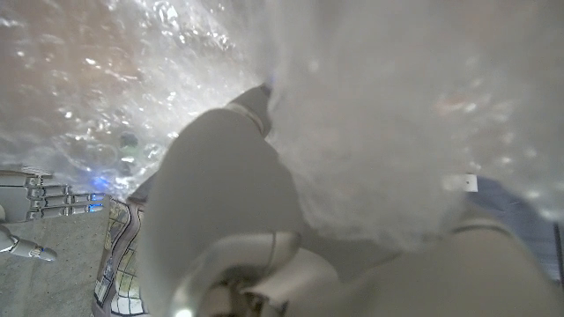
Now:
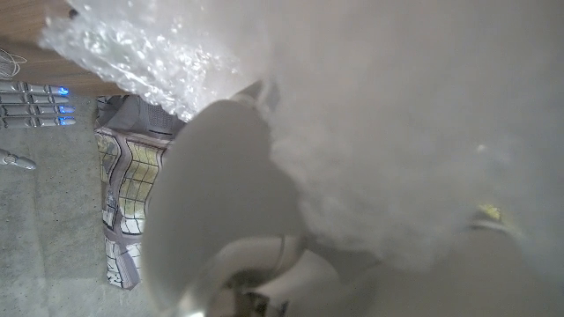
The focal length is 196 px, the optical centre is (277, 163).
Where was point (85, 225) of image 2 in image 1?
[74, 299]
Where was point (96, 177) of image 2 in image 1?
[100, 243]
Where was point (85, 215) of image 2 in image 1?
[77, 286]
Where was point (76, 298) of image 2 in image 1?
out of view
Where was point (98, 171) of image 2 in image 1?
[103, 237]
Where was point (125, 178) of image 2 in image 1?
[128, 249]
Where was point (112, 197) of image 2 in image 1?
[110, 268]
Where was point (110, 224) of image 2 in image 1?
[101, 299]
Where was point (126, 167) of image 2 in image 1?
[131, 237]
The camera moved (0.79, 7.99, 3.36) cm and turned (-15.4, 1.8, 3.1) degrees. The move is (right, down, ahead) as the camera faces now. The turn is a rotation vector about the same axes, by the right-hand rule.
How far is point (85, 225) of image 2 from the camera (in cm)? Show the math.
In image 1: (74, 299)
Lens distortion: small, but non-square pixels can throw off triangulation
Depth ≈ 91.3 cm
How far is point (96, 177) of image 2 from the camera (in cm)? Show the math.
In image 1: (100, 243)
Lens distortion: small, but non-square pixels can throw off triangulation
Depth ≈ 94.3 cm
